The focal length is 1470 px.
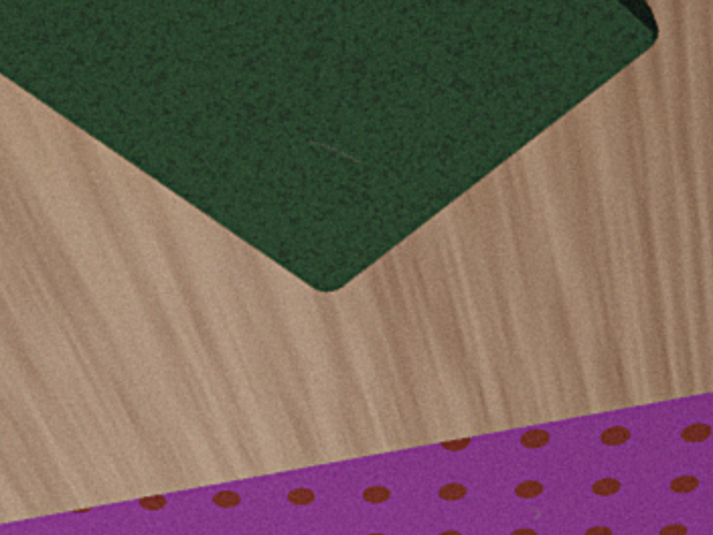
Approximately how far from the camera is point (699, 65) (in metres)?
0.244

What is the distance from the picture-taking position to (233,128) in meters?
0.200

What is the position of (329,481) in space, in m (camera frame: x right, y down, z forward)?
(-0.006, 0.045, 0.308)

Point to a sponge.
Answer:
(256, 3)

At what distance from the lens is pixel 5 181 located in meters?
0.250

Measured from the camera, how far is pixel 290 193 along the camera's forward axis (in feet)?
0.681

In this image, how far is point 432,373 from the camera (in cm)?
28.8

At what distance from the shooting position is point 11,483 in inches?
11.91

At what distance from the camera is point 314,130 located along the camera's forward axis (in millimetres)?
201

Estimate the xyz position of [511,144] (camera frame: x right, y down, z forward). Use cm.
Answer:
(2.1, -1.7, 20.5)

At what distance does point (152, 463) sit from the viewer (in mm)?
300
